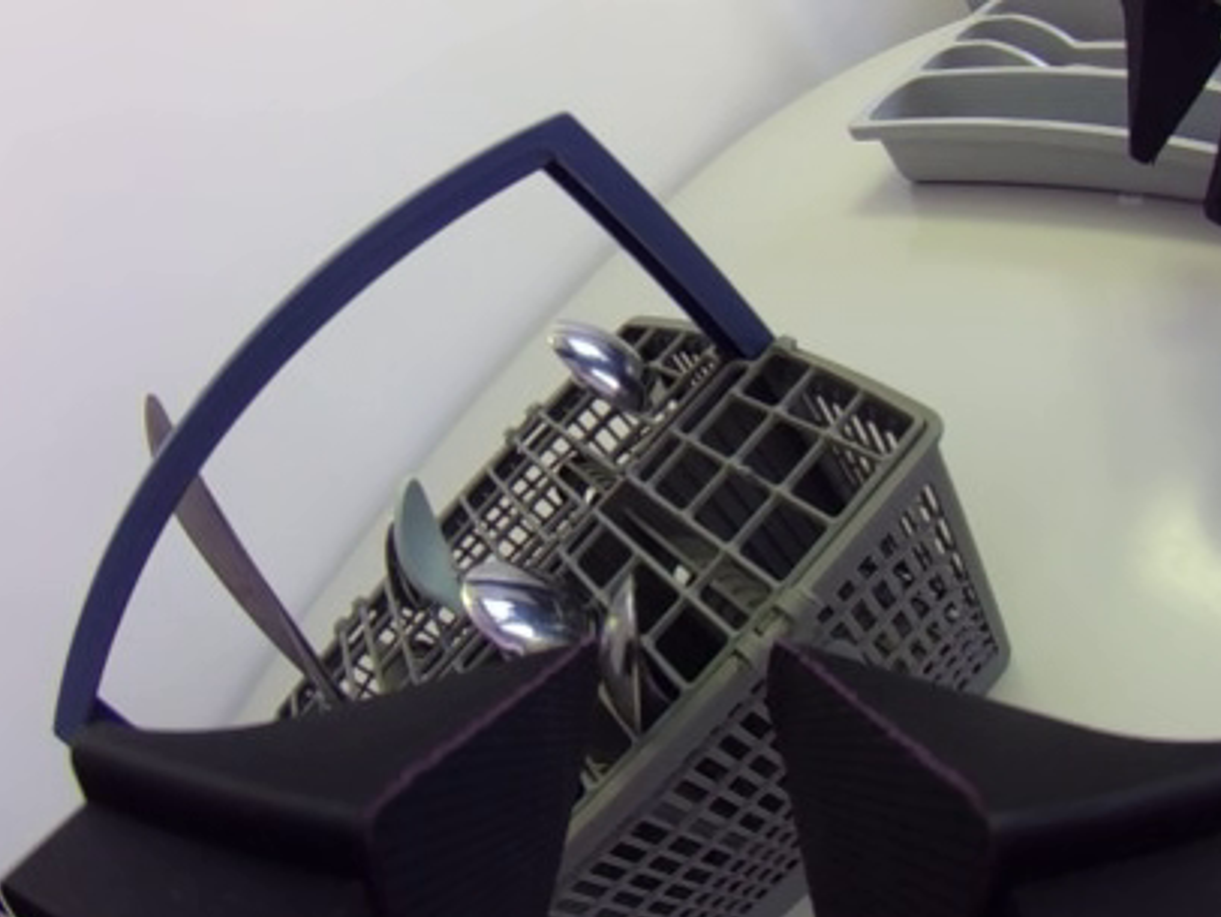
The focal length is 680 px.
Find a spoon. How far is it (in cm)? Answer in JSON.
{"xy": [608, 365], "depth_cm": 19.8}
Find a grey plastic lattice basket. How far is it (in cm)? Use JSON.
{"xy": [762, 497], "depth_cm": 15.8}
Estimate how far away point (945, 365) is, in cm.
31.5
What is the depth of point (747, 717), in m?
0.146
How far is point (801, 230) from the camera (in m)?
0.479
